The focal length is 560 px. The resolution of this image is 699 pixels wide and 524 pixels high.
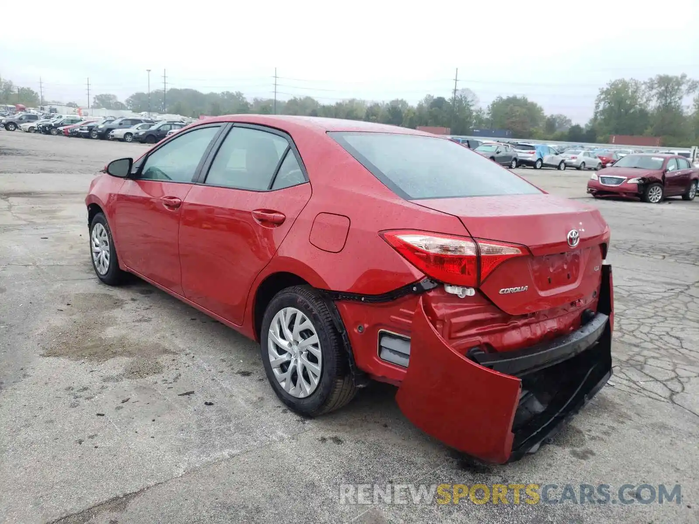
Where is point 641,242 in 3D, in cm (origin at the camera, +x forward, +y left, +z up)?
(950, -496, 34)

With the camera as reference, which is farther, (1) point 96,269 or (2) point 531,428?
(1) point 96,269

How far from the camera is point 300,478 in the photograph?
8.52 feet

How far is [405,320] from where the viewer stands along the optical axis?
252 centimetres

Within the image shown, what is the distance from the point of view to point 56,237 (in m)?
7.33

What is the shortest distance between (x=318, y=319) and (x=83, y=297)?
3049mm

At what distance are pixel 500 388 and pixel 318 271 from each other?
1051 mm

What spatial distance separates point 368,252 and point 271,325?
0.90 metres

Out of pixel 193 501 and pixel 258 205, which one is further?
pixel 258 205

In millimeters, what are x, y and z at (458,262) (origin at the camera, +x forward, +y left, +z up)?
(2424, -472, -3)

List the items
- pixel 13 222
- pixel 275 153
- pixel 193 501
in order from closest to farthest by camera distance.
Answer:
1. pixel 193 501
2. pixel 275 153
3. pixel 13 222

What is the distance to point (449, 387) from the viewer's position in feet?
7.89

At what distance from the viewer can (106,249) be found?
5.22 m

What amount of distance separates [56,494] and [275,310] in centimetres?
135

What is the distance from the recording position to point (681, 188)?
18016 millimetres

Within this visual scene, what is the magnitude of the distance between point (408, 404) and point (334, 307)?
61cm

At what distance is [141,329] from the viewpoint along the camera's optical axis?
4297 mm

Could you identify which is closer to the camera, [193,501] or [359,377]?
[193,501]

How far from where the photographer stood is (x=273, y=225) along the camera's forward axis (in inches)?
124

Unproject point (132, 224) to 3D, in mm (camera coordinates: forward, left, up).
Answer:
(4598, 1782, 310)

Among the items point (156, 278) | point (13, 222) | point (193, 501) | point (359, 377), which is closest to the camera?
point (193, 501)

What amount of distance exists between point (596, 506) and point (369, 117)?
60645 millimetres

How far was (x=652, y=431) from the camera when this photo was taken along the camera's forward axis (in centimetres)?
316
